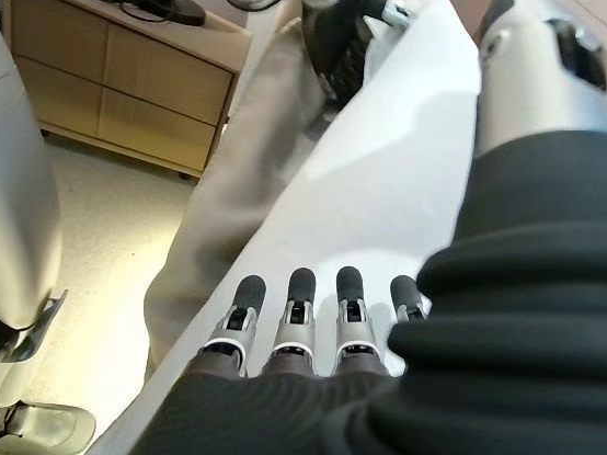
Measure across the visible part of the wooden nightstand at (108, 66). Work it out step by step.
Physical size: about 29.9 cm
Edge pixels: (86, 141), (125, 14)
Size in the image = sqrt((125 - 86)^2 + (141 - 14)^2) = 133 px
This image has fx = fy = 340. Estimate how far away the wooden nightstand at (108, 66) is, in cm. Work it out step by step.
Depth = focal length * physical size / size in the image = 340 * 29.9 / 133 = 76.4 cm
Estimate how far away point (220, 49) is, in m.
0.776
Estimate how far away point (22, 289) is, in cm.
27.0
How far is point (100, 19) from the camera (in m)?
0.646
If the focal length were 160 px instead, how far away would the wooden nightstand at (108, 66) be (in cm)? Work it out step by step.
Depth = focal length * physical size / size in the image = 160 * 29.9 / 133 = 36.0 cm
